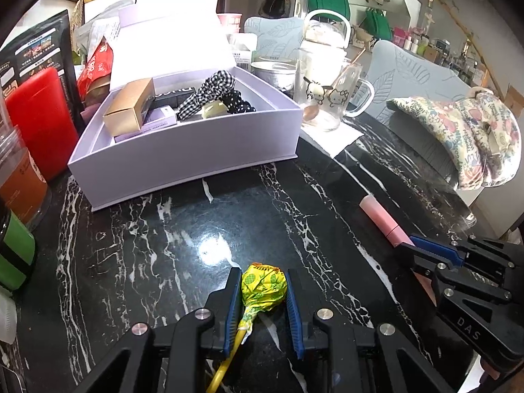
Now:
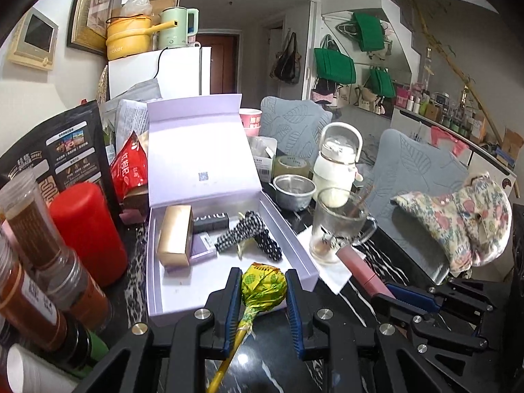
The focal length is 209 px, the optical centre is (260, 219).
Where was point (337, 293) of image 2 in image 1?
[330, 156]
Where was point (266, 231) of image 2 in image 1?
[237, 92]
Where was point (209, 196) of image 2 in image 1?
[175, 73]
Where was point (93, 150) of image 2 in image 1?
[58, 49]
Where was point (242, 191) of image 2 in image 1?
[214, 68]
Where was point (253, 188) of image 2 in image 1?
[226, 66]
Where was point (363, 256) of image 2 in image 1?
[361, 135]
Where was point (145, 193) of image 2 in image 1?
[108, 83]
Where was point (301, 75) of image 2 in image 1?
[291, 10]
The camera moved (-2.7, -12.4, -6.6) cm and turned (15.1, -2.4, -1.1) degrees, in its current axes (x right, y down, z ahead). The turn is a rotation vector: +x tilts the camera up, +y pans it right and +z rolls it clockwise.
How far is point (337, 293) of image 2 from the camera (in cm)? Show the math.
Same point in image 1: (330, 156)
Lens distortion: too large to triangulate
Depth ≈ 29.9 cm
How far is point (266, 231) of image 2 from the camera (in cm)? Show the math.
Same point in image 1: (237, 92)
Lens distortion: too large to triangulate
Depth ≈ 35.0 cm
